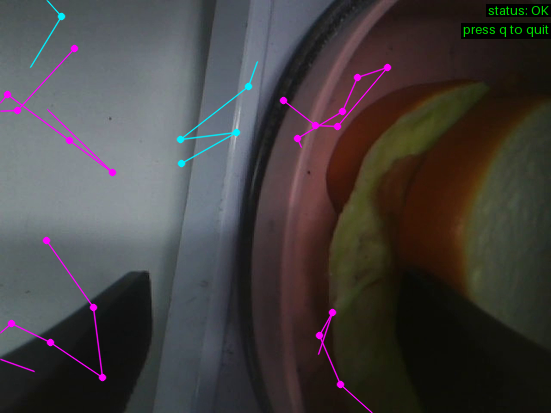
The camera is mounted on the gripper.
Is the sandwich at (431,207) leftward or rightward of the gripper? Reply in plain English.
right
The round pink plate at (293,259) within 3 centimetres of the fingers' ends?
Yes.
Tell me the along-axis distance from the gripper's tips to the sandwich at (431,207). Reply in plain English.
Around 1.9 centimetres forward.
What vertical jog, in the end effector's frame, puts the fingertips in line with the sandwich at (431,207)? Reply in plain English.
That's 2.0 centimetres up, gripper frame.
